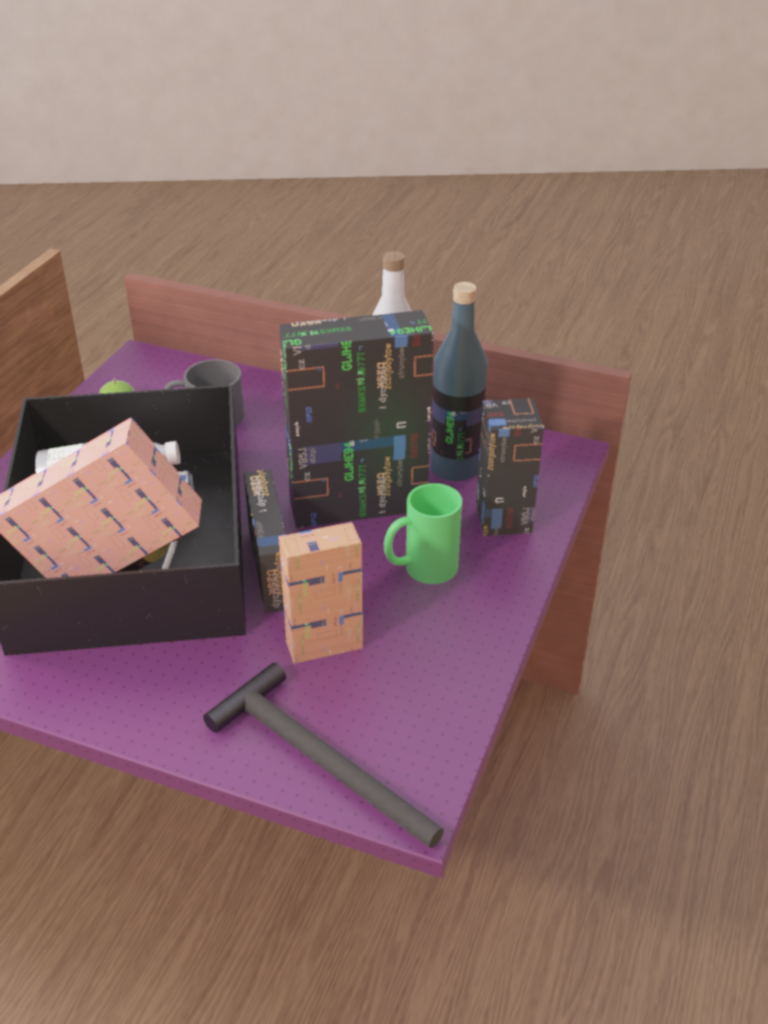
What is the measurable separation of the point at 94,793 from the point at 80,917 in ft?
0.79

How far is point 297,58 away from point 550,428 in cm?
244.1

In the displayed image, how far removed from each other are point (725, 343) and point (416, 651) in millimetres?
2076

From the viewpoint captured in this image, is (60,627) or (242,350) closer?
(60,627)

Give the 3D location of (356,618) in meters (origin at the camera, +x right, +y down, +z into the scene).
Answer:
(-0.034, 0.130, 1.409)

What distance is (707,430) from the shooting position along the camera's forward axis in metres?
2.87

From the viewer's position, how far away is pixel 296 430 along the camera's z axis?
59.89 inches

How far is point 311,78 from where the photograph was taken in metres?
3.84

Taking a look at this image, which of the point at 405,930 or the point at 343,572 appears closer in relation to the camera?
the point at 343,572

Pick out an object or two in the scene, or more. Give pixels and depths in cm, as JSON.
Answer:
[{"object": "box", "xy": [99, 506], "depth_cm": 138.4}]

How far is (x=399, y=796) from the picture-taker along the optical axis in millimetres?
1247

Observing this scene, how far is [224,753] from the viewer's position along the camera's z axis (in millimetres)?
1316

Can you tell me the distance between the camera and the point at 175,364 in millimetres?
1962

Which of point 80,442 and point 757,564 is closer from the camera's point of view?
point 80,442

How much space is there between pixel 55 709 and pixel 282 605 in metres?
0.31

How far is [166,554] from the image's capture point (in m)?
1.58

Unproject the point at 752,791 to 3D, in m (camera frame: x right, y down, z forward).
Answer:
(0.647, 0.491, 2.020)

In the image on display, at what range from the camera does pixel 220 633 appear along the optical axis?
1455mm
